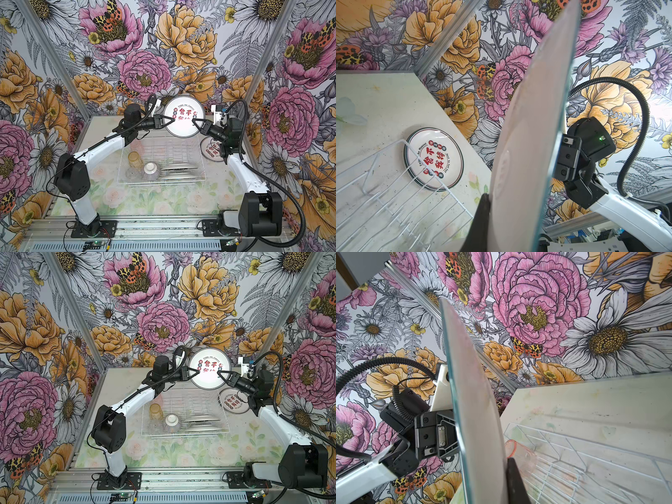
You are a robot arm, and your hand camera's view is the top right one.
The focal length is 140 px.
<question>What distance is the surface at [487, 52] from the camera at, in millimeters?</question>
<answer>Approximately 579 mm</answer>
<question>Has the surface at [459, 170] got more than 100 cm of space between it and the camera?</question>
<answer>No</answer>
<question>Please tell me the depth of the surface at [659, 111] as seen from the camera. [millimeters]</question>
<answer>Approximately 546 mm</answer>
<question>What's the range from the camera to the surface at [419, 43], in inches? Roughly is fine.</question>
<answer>Approximately 20 in</answer>
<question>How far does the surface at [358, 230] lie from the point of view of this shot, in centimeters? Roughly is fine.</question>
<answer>Approximately 25 cm</answer>
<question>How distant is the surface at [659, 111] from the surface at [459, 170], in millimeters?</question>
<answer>Approximately 739 mm</answer>
